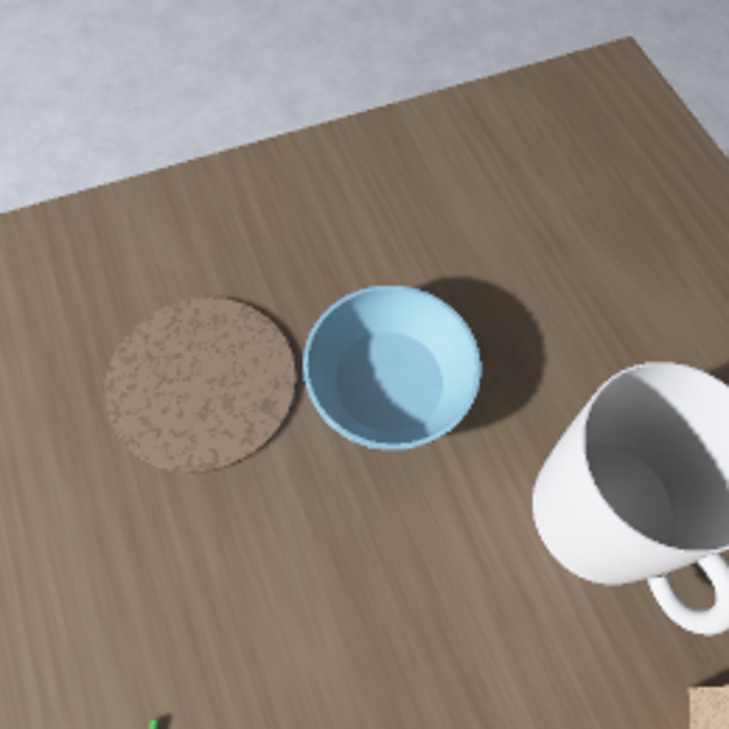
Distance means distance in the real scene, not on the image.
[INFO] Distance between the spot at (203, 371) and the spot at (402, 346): 11.4 cm
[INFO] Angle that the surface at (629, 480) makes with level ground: 0 degrees
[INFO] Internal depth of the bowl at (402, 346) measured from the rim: 2.5 cm
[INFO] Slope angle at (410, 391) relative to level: 0 degrees
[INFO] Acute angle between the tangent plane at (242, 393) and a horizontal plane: 0 degrees
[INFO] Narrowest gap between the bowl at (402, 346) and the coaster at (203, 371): 1.6 cm
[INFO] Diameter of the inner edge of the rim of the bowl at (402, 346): 9.0 cm
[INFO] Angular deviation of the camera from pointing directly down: 24 degrees
